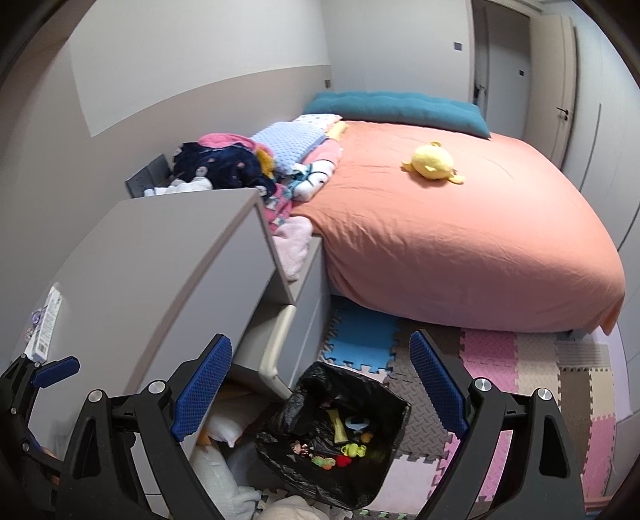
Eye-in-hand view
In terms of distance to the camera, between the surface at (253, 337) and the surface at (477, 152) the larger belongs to the surface at (477, 152).
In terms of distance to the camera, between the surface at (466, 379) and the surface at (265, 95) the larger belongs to the surface at (265, 95).
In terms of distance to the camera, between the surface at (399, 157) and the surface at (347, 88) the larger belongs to the surface at (347, 88).
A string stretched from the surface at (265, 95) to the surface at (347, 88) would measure 63 inches.
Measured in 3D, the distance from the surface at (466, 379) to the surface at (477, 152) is 61 inches.
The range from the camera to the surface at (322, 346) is 38 inches.
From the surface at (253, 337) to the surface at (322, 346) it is 19 inches.
